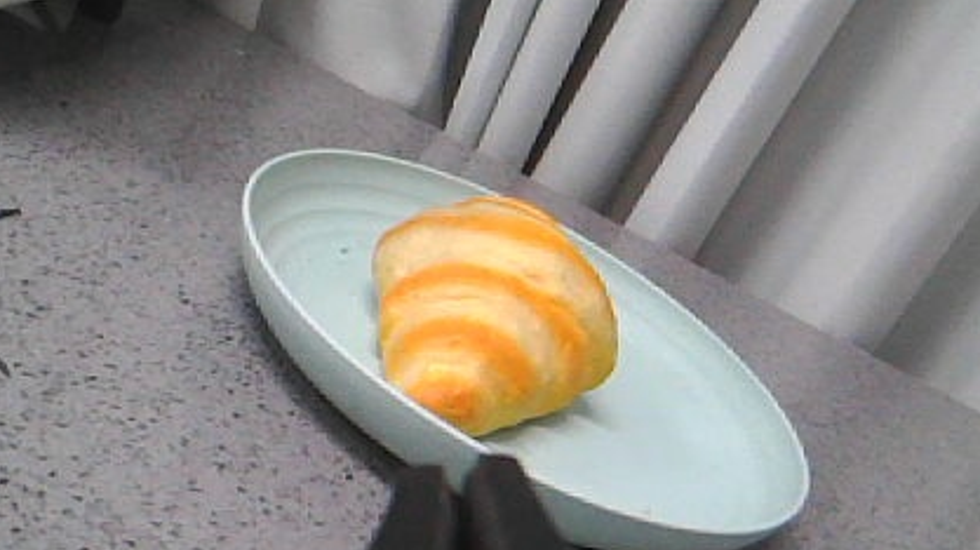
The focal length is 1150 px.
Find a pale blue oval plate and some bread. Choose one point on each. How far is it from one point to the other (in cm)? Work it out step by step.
Pale blue oval plate: at (696, 447), depth ≈ 40.6 cm
Bread: at (494, 313), depth ≈ 33.8 cm
Offset in the image plane ≈ 8.9 cm
Depth offset = 40.6 − 33.8 = 6.8 cm
Straight-line distance = √(offset in the image plane² + depth offset²) = √(8.9² + 6.8²) = 11.2 cm
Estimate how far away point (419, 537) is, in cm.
9.5
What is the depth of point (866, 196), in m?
0.628
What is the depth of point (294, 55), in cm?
61.2
